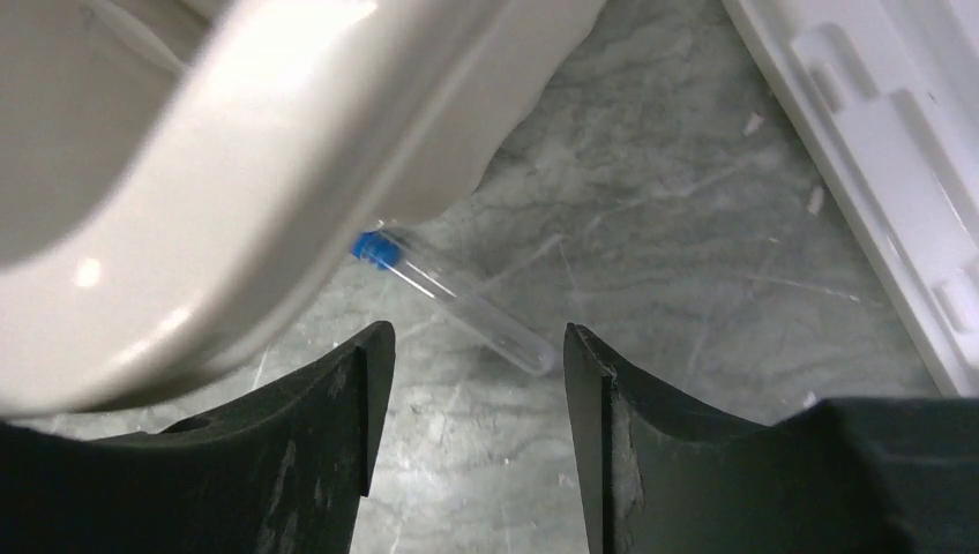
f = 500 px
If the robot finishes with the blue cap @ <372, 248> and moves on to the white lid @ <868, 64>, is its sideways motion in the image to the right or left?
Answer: right
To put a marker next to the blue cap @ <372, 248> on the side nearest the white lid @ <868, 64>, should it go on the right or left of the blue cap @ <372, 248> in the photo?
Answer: right
